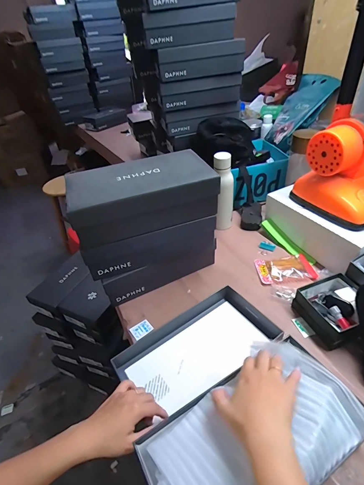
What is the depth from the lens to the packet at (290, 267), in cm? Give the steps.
Edges: (257, 272), (312, 266)
Physical size across the line of sight ≈ 14.6 cm
Apparent size = sqrt((312 - 257)^2 + (272 - 266)^2) = 55 px
Focal length ≈ 270 px
Depth = focal length * physical size / apparent size = 270 * 14.6 / 55 = 71.7 cm
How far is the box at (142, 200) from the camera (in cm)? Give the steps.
Edges: (66, 215), (218, 177)
Physical size across the line of sight ≈ 34.2 cm
Apparent size = sqrt((218 - 66)^2 + (215 - 177)^2) = 157 px
Depth = focal length * physical size / apparent size = 270 * 34.2 / 157 = 58.8 cm
